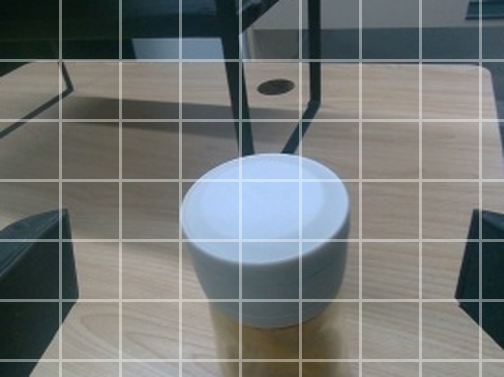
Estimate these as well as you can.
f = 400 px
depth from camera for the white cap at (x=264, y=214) 17.3 centimetres.
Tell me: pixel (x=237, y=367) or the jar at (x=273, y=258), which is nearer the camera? The jar at (x=273, y=258).
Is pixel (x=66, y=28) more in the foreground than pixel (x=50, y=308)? No.
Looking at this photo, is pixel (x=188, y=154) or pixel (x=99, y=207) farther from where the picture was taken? Pixel (x=188, y=154).
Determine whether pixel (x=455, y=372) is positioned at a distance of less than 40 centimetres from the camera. Yes.
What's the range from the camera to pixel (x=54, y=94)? 78.1 centimetres.
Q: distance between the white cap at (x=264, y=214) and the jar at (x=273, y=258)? 2.5 centimetres.
